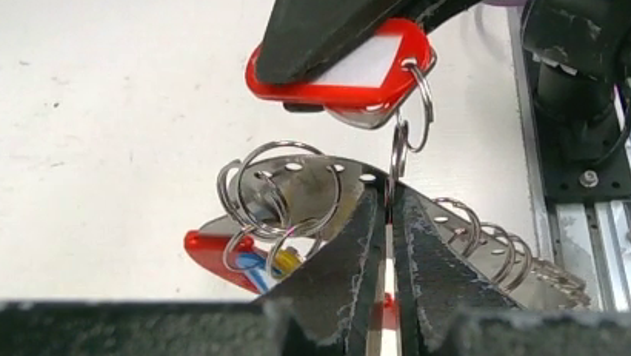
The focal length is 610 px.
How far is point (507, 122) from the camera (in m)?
0.523
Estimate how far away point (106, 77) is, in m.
0.594
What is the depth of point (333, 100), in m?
0.130
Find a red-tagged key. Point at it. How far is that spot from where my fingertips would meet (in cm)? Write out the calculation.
Where the fingertips would meet: pixel (393, 201), depth ≈ 14.9 cm
Red-tagged key: pixel (373, 79), depth ≈ 12.8 cm
Ahead = object depth - fingertip depth = 12.8 - 14.9 = -2.1 cm
Right of the fingertips ≈ -0.4 cm
Down from the fingertips ≈ -2.8 cm
Distance = sqrt(ahead^2 + right^2 + down^2) = sqrt((-2.1)^2 + (-0.4)^2 + (-2.8)^2) = 3.5 cm
